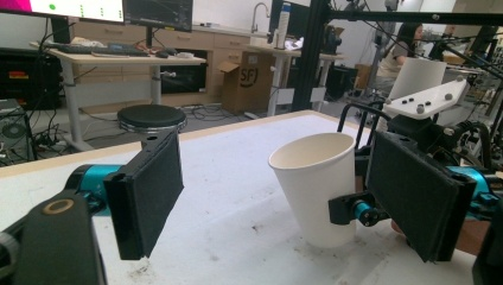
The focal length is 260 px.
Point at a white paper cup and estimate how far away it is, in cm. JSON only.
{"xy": [322, 169], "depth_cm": 21.4}
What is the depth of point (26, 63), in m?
1.99
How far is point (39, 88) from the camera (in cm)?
205.0
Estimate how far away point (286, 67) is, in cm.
251.3
